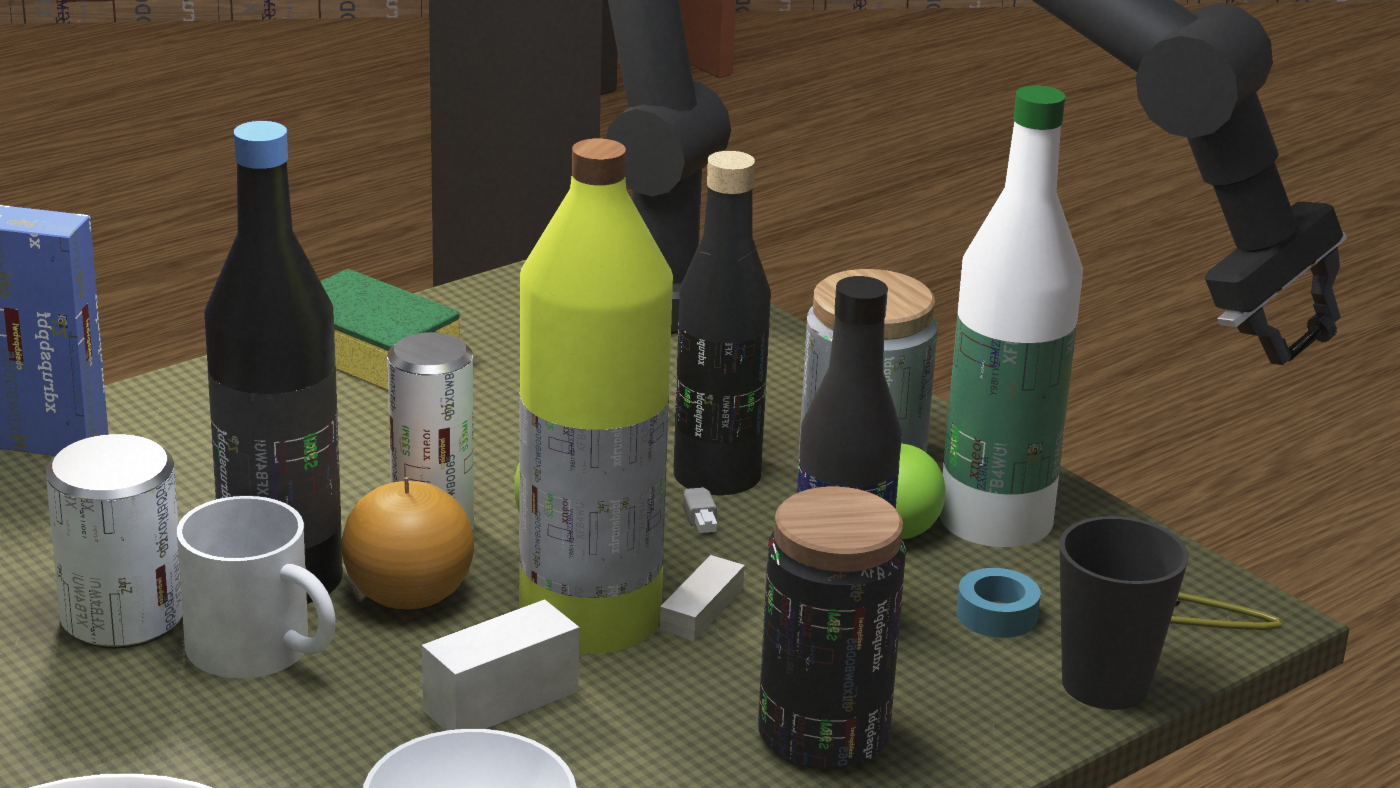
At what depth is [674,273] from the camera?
191.5 centimetres

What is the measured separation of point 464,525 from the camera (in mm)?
1561

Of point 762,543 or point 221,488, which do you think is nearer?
point 221,488

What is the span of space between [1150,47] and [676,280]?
448 mm

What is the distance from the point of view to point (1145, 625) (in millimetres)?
1476

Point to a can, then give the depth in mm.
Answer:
(115, 540), 1490 mm

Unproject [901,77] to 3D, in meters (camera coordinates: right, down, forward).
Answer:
(0.372, -0.584, 4.712)

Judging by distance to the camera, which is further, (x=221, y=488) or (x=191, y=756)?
(x=221, y=488)

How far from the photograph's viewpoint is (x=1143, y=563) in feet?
4.997

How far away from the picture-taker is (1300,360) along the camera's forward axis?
3.755 metres

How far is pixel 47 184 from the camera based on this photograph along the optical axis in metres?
4.150

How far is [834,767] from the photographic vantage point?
144.2 cm

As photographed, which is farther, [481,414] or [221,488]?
[481,414]

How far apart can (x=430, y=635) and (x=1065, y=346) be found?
1.433 ft

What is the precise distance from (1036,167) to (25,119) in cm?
315.1

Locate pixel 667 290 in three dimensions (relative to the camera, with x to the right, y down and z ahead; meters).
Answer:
(-0.019, -0.059, 1.459)

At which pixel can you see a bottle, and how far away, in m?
(723, 341), 1.659 m

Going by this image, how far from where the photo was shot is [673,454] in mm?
1761

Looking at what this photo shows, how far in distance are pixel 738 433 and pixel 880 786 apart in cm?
33.2
